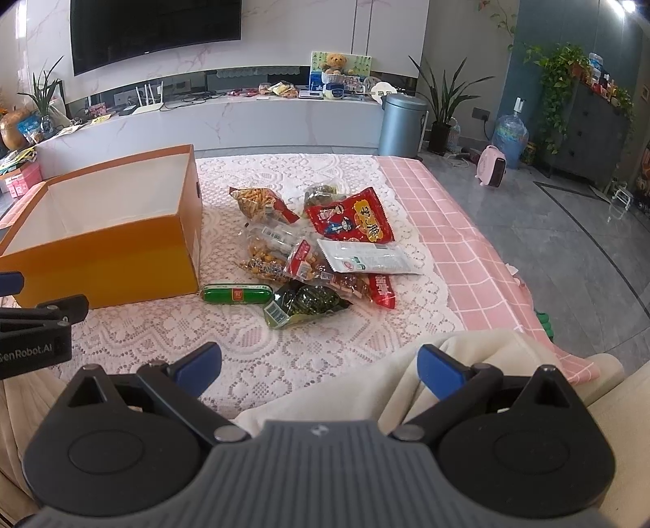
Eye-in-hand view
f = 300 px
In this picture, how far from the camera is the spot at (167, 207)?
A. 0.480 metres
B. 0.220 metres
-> A
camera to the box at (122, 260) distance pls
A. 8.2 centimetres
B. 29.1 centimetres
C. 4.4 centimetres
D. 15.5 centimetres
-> B
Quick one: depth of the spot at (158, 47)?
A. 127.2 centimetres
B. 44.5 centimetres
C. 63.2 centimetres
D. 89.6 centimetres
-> A
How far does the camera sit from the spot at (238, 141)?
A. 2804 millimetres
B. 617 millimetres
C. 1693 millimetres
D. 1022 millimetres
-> C
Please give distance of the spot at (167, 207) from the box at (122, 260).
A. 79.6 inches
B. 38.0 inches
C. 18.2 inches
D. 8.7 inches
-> D
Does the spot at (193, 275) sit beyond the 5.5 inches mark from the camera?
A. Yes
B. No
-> A
